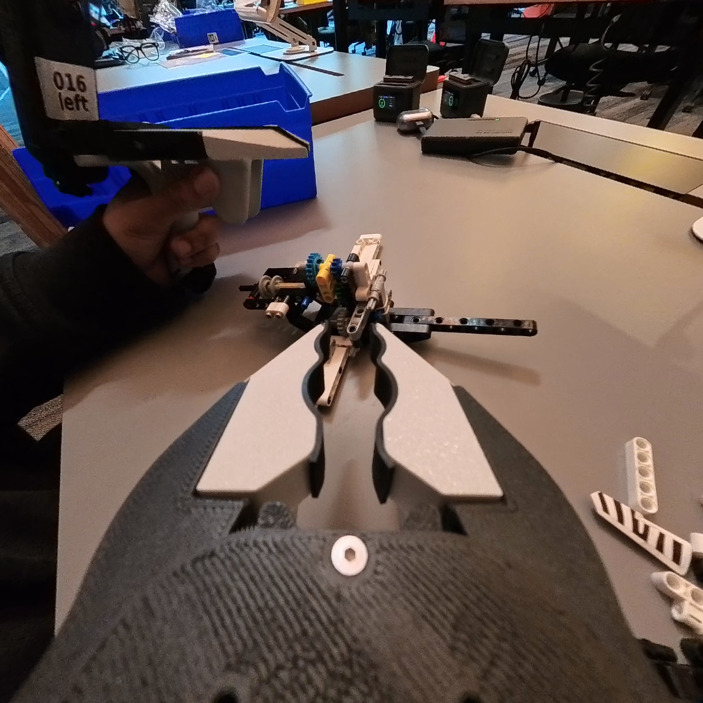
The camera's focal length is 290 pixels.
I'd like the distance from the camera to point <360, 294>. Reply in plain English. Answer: Depth: 192 millimetres.
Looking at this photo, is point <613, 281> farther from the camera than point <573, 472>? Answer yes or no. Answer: Yes
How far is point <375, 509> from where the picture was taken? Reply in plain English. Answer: Depth: 156 millimetres.
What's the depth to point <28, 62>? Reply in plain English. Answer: Estimated at 172 millimetres.
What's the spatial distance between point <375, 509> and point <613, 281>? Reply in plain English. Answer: That's roughly 264 millimetres.
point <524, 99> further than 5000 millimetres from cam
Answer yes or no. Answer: No
